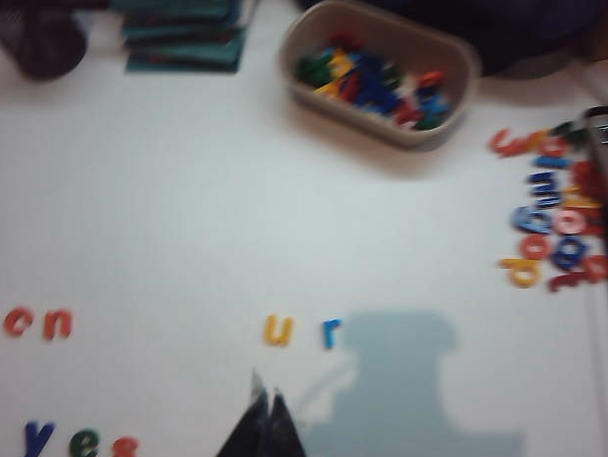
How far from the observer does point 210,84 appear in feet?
1.634

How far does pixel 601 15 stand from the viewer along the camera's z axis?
404 mm

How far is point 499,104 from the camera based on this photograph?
46.1cm

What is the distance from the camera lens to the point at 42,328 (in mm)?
412

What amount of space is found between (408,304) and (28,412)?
13.31 inches

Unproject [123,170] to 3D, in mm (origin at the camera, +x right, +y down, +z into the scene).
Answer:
(-185, -60, 467)

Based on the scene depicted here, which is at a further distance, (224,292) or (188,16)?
(188,16)

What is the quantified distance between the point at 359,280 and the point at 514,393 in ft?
0.504

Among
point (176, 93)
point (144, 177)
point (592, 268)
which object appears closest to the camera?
point (592, 268)

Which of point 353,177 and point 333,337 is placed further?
point 353,177

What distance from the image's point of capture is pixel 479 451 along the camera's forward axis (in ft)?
1.151

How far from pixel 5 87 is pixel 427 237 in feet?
1.622

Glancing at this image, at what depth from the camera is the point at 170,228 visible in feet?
1.443

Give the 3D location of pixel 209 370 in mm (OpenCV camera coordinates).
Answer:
(-81, 121, 389)

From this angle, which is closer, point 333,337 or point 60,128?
point 333,337

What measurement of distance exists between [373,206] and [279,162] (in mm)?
106

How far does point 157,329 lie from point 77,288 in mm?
89

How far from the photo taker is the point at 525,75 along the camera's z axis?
1.546 ft

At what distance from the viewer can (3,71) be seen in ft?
1.726

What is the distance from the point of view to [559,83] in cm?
46.5

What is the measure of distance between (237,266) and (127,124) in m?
0.205

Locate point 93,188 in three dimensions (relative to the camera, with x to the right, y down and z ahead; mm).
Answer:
(-213, -40, 462)

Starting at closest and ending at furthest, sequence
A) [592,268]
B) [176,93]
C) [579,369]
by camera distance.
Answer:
[579,369]
[592,268]
[176,93]
